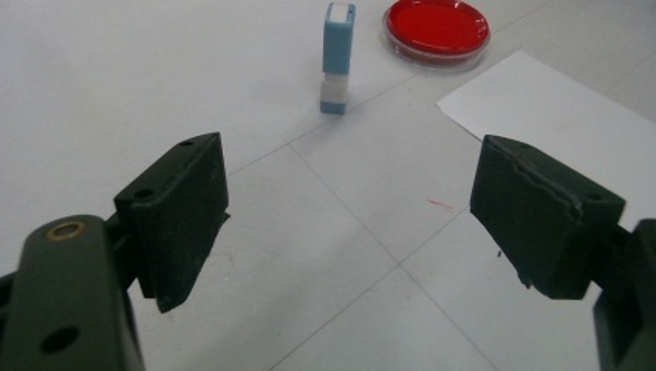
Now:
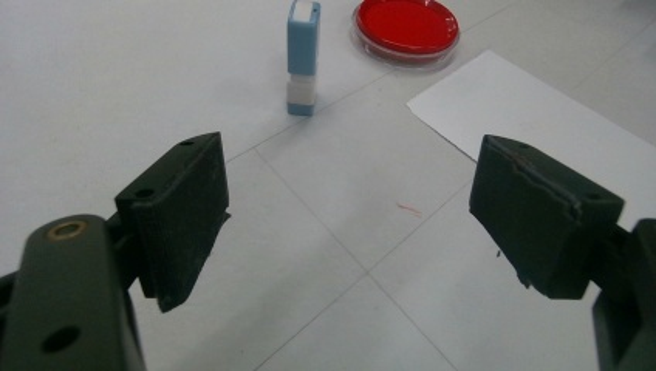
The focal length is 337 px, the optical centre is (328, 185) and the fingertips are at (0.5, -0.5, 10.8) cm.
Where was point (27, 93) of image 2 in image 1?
[81, 93]
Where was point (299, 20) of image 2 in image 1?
[335, 21]
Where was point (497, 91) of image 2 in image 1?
[528, 92]
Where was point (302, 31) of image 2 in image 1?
[339, 32]
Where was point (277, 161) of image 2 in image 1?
[311, 157]
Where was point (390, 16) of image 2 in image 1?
[420, 18]
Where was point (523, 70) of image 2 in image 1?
[555, 70]
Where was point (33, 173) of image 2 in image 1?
[87, 165]
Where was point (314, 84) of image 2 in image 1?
[347, 83]
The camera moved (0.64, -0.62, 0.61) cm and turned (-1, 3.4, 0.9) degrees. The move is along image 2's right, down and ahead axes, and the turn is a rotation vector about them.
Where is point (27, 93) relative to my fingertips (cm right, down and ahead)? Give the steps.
Match in image 1: (81, 93)
Lens distortion: small
Without the rotation = (81, 93) rotated by (1, -3.4, -0.9) degrees = (46, 86)
Parallax in x = 46 − 27 = 19 px
Pixels from centre = 46 − 328 = -282 px
Depth = (focal length × move right − pixels from centre × move ahead) ÷ parallax = (337 × 0.64 − (-282) × 0.61) ÷ 19 = (215.68 − (-172.02)) ÷ 19 = 387.7 ÷ 19 = 20.4 cm
Right of the camera ≈ -18.4 cm
Down from the camera ≈ -5.7 cm
From the fingertips = (right, down, depth) − fingertips = (-18.4, -5.7, 20.4) − (0.5, -0.5, 10.8) = (-18.9, -5.2, 9.6) cm
Would the fingertips close on that exact spot? no
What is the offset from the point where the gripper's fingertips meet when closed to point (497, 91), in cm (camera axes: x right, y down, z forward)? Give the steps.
Match in image 1: (528, 92)
Lens distortion: small
Without the rotation = (528, 92) rotated by (1, -3.4, -0.9) degrees = (501, 86)
Parallax in y = 86 − 91 = -5 px, too small to triangulate
Estimated depth ≈ 23.2 cm
Right of the camera = (x − centre x) × depth ÷ focal length = (497 − 328) × 23.2 ÷ 337 = 11.6 cm
Down from the camera = (y − centre y) × depth ÷ focal length = (91 − 185) × 23.2 ÷ 337 = -6.5 cm
From the fingertips = (right, down, depth) − fingertips = (11.6, -6.5, 23.2) − (0.5, -0.5, 10.8) = (11.1, -6.0, 12.4) cm
Would the fingertips close on that exact spot? no
